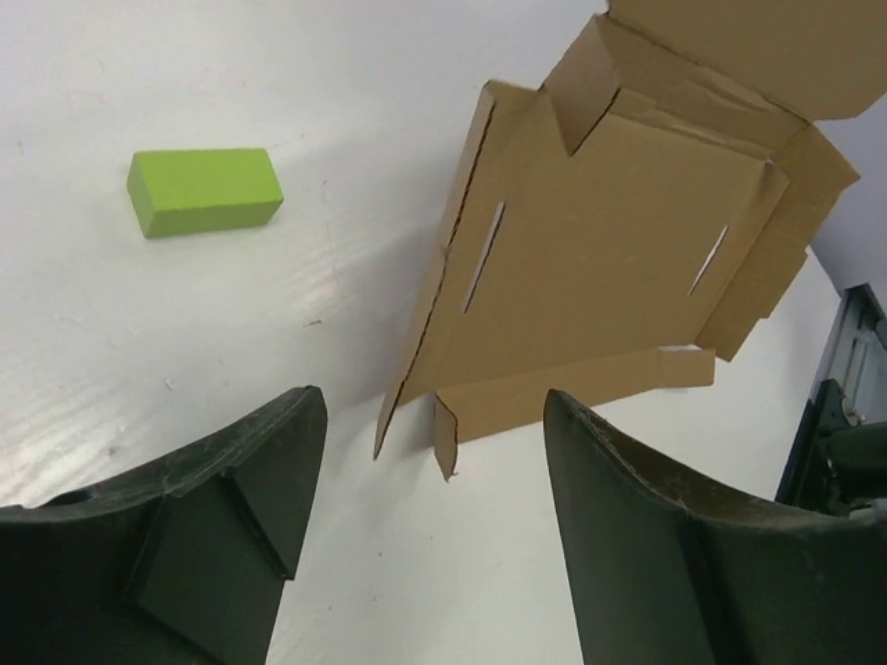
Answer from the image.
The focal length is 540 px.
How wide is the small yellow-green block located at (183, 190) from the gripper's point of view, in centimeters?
Something like 3.1 centimeters.

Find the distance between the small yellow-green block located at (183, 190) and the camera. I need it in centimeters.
Looks like 20.0 centimeters.

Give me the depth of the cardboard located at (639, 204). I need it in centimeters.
26.2 centimeters from the camera.

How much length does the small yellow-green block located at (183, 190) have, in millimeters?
Approximately 55 millimeters.

